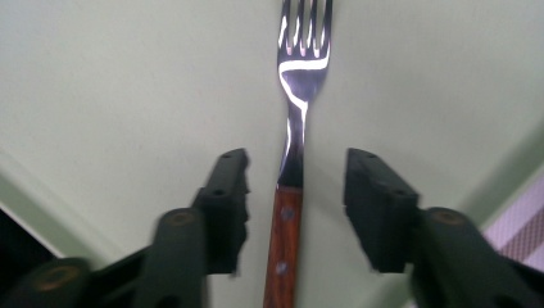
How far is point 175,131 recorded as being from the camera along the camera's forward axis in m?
0.146

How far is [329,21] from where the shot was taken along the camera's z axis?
0.133 meters

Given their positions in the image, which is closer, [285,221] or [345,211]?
[345,211]

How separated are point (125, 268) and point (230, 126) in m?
0.090

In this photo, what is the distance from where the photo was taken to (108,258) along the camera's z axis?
0.157 metres

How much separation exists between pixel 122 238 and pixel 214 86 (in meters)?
0.099

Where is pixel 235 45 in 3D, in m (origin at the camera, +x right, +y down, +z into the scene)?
(-0.018, -0.054, 0.139)

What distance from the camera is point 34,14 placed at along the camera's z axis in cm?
15.2

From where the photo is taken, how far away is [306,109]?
137mm

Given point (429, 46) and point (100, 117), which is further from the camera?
point (100, 117)

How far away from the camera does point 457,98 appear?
128 mm

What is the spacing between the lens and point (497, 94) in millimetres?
126

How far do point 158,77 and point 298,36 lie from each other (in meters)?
0.075

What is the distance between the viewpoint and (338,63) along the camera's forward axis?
0.439 feet

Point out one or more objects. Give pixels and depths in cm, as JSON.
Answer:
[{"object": "fork", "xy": [291, 159], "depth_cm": 13.9}]

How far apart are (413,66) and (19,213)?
0.716 ft

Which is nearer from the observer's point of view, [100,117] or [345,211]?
[345,211]

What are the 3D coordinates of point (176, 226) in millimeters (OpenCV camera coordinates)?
(-23, 17, 66)
